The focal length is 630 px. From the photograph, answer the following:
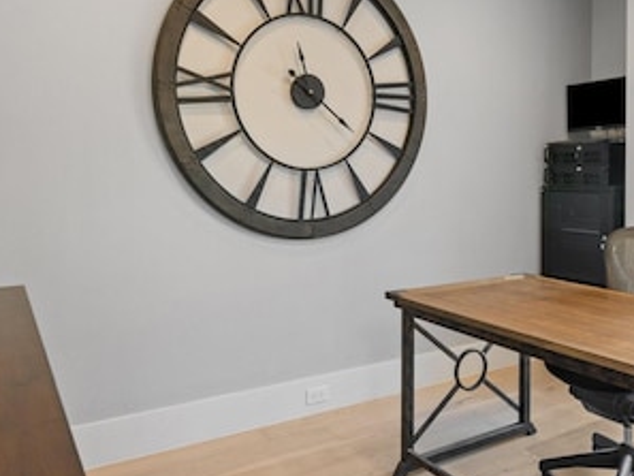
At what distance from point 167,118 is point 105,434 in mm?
1378

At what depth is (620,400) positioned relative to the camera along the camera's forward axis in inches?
80.3

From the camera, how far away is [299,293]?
3.32m

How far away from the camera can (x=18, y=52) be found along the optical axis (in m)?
2.66

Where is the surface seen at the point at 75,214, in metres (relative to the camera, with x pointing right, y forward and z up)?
(-0.99, 2.81, 0.11)

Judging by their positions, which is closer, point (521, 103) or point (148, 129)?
point (148, 129)

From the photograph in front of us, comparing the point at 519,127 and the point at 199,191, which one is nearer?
the point at 199,191

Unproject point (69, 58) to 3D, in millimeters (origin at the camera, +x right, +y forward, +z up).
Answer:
(-1012, 2734, 757)

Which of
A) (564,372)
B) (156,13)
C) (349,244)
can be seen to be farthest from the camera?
(349,244)

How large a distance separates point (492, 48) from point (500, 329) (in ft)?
7.69

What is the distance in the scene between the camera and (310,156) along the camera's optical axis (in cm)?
324

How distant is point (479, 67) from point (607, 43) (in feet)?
3.59

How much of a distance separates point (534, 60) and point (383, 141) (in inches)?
52.3

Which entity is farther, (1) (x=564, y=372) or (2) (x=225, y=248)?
(2) (x=225, y=248)

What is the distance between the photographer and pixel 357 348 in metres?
3.49

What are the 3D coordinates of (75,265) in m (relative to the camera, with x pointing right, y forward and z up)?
(-0.98, 2.83, -0.10)

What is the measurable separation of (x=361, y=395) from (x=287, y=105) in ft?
5.24

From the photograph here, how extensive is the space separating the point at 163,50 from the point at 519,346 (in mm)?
1976

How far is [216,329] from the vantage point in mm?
3136

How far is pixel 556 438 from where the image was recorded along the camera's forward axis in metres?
2.86

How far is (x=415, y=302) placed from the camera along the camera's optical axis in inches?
97.1

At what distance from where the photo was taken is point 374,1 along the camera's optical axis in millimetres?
3320

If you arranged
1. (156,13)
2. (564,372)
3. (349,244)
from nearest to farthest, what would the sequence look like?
(564,372) → (156,13) → (349,244)
